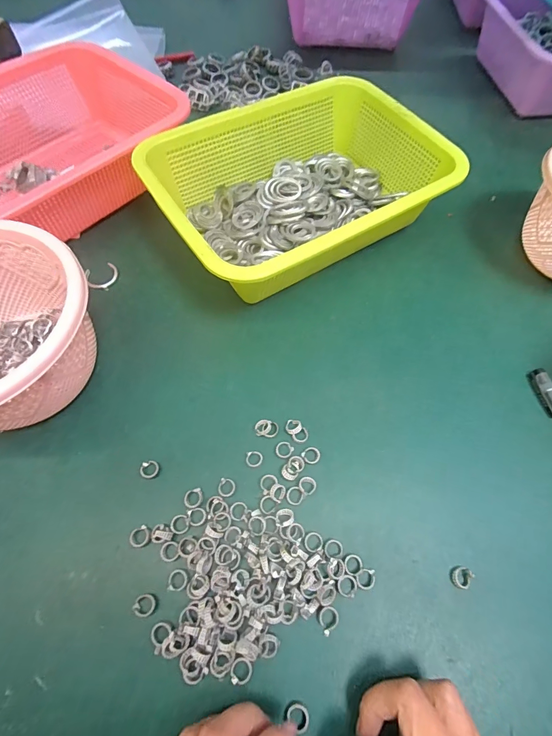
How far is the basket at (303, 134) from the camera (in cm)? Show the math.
Opposite edges: (178, 234), (416, 114)
True size ≈ 26.2 cm
Apparent size = sqrt((416 - 178)^2 + (234 - 114)^2) = 267 px
Focal length ≈ 350 px
Distance from the camera = focal length * true size / apparent size = 350 * 26.2 / 267 = 34.3 cm
